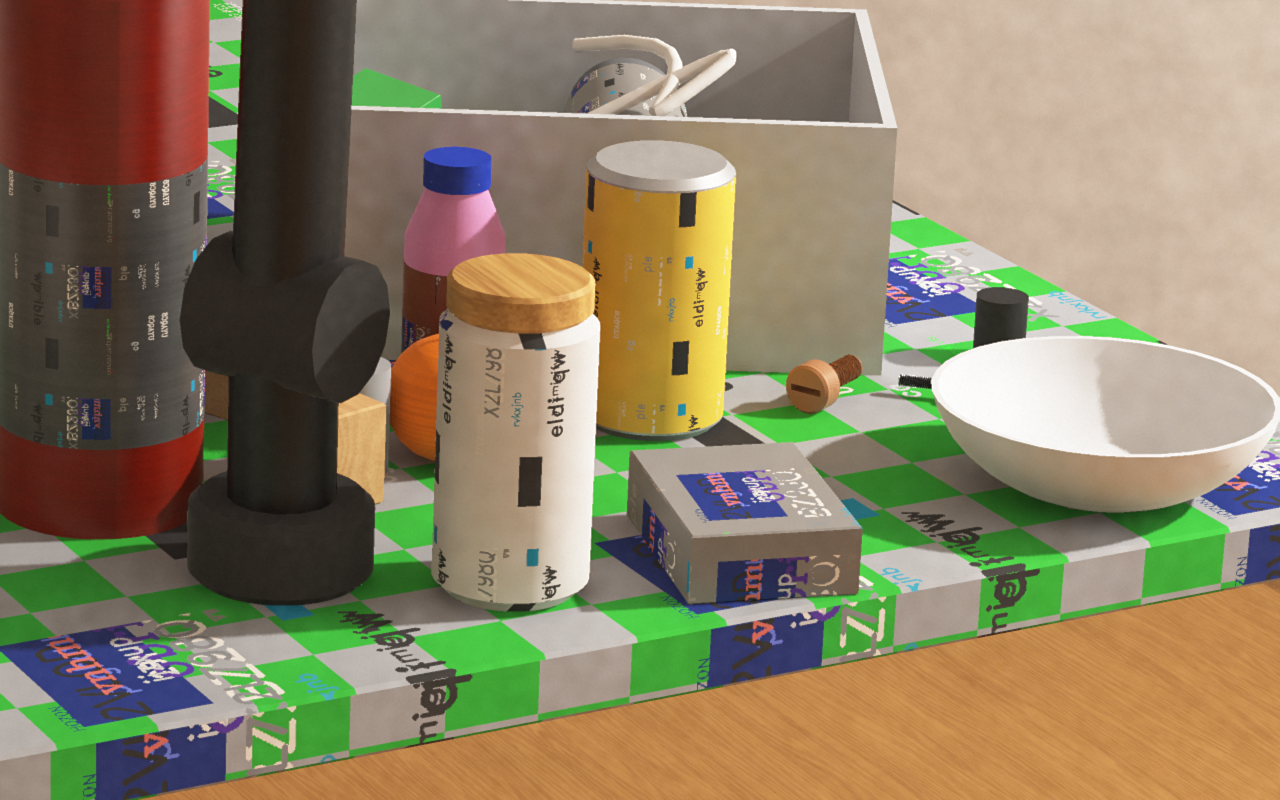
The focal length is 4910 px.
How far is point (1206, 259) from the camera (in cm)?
453.3
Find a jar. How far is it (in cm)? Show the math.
Pixel: (515, 432)
Edge pixels: (510, 611), (521, 254)
Apparent span = √((521 − 510)² + (611 − 254)²) = 357 px
Actual span ≈ 14.4 cm
Depth = focal length × actual span ÷ apparent span = 4910 × 14.4 ÷ 357 = 198.1 cm
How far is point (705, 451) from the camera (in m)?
2.090
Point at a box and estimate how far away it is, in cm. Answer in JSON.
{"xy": [743, 523], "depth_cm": 201.4}
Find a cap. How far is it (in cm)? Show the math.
Pixel: (1000, 315)
Edge pixels: (999, 341), (1003, 287)
Apparent span = √((1003 − 999)² + (341 − 287)²) = 54 px
Actual span ≈ 2.6 cm
Depth = focal length × actual span ÷ apparent span = 4910 × 2.6 ÷ 54 = 236.4 cm
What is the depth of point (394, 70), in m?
2.425
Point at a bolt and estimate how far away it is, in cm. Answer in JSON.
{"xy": [820, 382], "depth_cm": 221.8}
